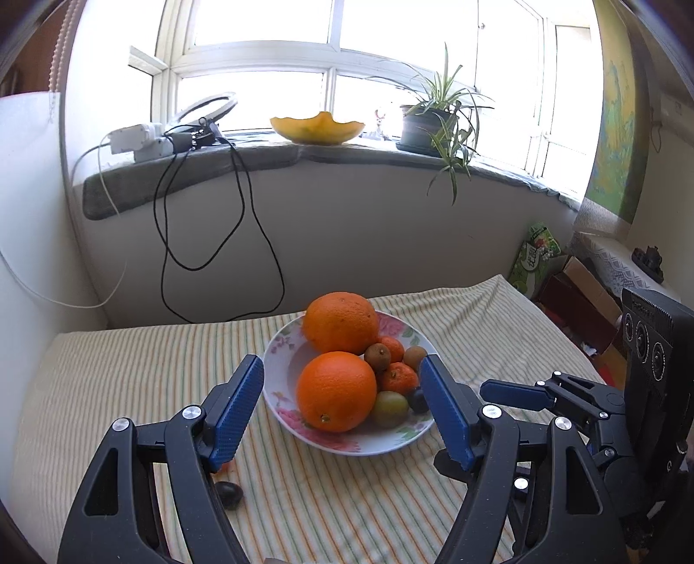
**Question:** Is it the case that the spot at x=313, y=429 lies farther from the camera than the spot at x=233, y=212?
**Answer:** no

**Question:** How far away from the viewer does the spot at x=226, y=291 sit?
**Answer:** It's about 500 millimetres away.

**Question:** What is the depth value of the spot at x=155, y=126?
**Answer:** 326 millimetres.

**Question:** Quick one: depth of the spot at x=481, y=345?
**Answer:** Estimated at 318 millimetres.

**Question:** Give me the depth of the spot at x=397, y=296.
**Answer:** Estimated at 398 millimetres.

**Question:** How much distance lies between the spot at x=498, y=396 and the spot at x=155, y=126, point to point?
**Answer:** About 608 millimetres apart.

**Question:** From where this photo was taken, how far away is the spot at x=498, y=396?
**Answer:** Depth: 161 millimetres.

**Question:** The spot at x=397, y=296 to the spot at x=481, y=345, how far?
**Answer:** Close to 146 millimetres.

